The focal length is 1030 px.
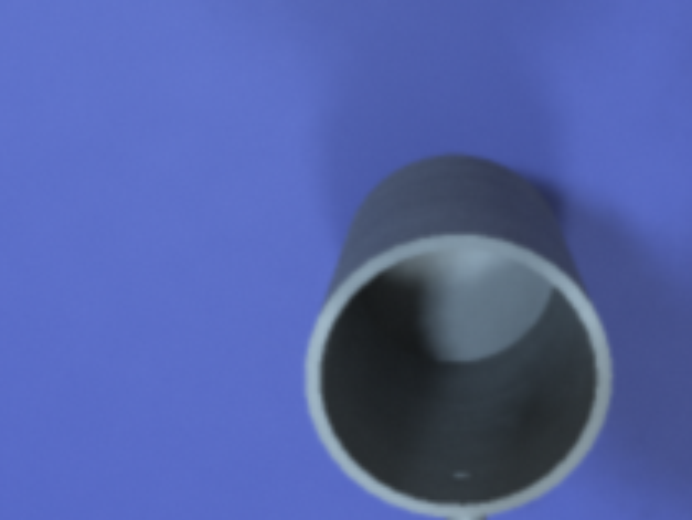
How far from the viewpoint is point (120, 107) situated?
303 millimetres

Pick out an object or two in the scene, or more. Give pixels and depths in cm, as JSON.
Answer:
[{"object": "mug", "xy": [458, 349], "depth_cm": 31.0}]

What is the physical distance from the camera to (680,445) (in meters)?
0.316

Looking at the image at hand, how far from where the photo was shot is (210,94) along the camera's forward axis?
0.981 feet

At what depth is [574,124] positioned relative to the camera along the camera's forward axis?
292 mm
